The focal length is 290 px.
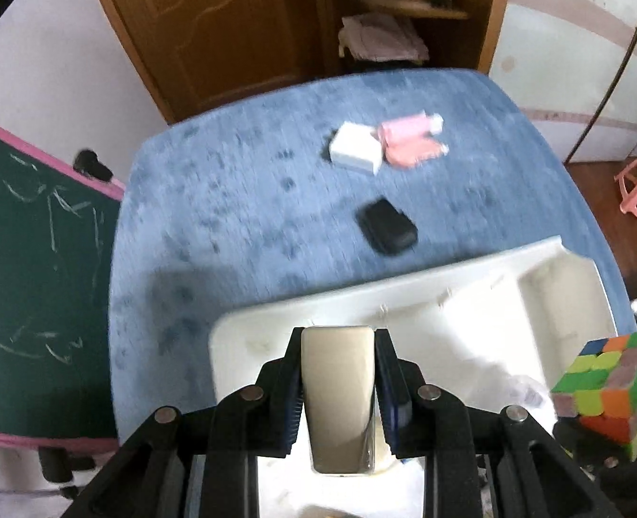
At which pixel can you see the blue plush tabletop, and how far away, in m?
[253,212], 0.328 m

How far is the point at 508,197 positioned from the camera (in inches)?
11.50

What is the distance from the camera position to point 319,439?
8.3 centimetres

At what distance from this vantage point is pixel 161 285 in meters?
0.31

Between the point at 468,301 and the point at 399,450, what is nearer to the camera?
the point at 399,450

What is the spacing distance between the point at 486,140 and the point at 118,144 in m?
1.17

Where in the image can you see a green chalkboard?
(21, 250)

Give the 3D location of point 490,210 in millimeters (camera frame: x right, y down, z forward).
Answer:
(196, -57, 289)

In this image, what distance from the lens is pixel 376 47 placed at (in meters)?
0.79

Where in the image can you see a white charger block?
[356,153]

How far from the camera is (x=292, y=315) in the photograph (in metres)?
0.20

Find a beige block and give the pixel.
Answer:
[338, 397]

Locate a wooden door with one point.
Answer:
[224,17]

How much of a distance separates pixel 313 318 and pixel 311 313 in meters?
0.01

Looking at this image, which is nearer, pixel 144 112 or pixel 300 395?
pixel 300 395

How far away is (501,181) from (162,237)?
0.43 meters

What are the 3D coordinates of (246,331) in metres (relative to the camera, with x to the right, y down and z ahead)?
(-0.051, 0.051, 0.199)

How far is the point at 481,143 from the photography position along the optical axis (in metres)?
0.33

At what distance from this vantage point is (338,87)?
409 mm

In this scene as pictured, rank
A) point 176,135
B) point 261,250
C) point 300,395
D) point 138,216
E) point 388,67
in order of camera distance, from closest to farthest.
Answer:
point 300,395, point 261,250, point 138,216, point 176,135, point 388,67

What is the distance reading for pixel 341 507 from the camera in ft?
0.63

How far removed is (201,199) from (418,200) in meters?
0.27
